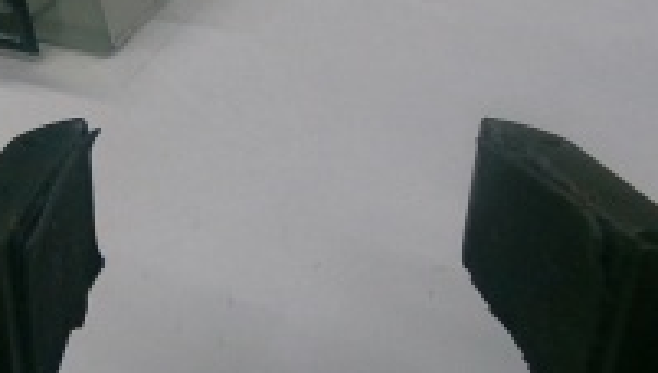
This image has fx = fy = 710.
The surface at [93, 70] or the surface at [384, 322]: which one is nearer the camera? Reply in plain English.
From the camera's viewpoint, the closer of the surface at [93, 70] and the surface at [384, 322] is the surface at [384, 322].

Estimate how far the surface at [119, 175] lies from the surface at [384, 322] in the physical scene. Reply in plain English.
The segment joining the surface at [384, 322] and the surface at [119, 175] has a length of 0.09 m.

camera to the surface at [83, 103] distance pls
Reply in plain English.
The surface at [83, 103] appears at a camera distance of 0.22 m.

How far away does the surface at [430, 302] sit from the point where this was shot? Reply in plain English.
Looking through the camera, the surface at [430, 302] is about 0.16 m away.

